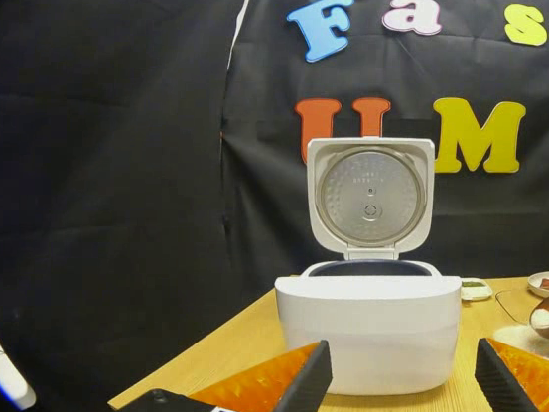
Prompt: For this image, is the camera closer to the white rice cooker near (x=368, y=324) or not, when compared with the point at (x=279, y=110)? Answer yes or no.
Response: Yes.

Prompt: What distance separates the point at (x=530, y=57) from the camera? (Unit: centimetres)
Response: About 78.1 centimetres from the camera.

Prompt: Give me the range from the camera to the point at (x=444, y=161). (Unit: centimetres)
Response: Depth: 95.4 centimetres.

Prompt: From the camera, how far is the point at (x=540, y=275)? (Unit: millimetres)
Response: It's 633 millimetres away.

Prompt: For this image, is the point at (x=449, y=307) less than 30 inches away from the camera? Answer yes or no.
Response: Yes.

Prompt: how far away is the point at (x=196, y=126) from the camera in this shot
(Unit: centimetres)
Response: About 104.7 centimetres.

